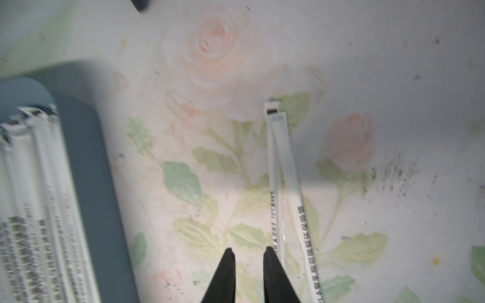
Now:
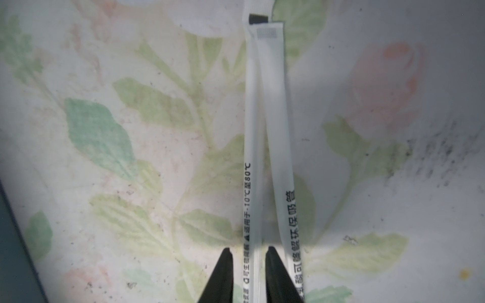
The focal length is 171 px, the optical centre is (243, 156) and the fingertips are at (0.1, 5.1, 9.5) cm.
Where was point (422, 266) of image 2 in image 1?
[403, 256]
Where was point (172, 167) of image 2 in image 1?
[225, 197]
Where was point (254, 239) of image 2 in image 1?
[280, 241]
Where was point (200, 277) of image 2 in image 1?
[244, 273]
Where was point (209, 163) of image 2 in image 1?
[248, 192]
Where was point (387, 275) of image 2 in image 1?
[378, 264]
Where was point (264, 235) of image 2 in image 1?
[287, 238]
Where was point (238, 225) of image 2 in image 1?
[268, 232]
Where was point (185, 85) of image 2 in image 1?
[232, 148]
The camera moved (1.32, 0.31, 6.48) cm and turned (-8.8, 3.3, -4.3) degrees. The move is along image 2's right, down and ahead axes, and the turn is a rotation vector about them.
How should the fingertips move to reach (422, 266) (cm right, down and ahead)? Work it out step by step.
In image 1: (403, 256)
Lens distortion: small
Without the rotation = (403, 256) rotated by (8.8, -3.3, 4.3) degrees = (369, 229)
Parallax in x = 369 - 422 = -53 px
Pixels from centre = 369 - 243 = 126 px
Depth = (focal length · move right - pixels from centre · move ahead) / parallax = (171 · 1.32 - 126 · 6.48) / (-53) = (225.72 - 816.48) / (-53) = -590.76 / (-53) = 11.1 cm
Right of the camera ≈ 11.7 cm
Down from the camera ≈ 6.7 cm
From the fingertips = (right, down, depth) - fingertips = (11.7, 6.7, 11.1) - (0.1, 5.1, 9.5) = (11.6, 1.6, 1.6) cm
Would the fingertips close on that exact spot? no
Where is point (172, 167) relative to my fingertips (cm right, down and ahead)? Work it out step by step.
In image 1: (225, 197)
Lens distortion: small
Without the rotation = (225, 197) rotated by (8.8, -3.3, 4.3) degrees = (214, 168)
Parallax in x = 214 - 172 = 42 px
Pixels from centre = 214 - 243 = -29 px
Depth = (focal length · move right - pixels from centre · move ahead) / parallax = (171 · 1.32 - (-29) · 6.48) / 42 = (225.72 - (-187.92)) / 42 = 413.64 / 42 = 9.8 cm
Right of the camera = (x - centre x) · depth / focal length = (172 - 243) · 9.8 / 171 = -4.1 cm
Down from the camera = (y - centre y) · depth / focal length = (167 - 156) · 9.8 / 171 = 0.6 cm
From the fingertips = (right, down, depth) - fingertips = (-4.1, 0.6, 9.8) - (0.1, 5.1, 9.5) = (-4.2, -4.5, 0.3) cm
Would the fingertips close on that exact spot? no
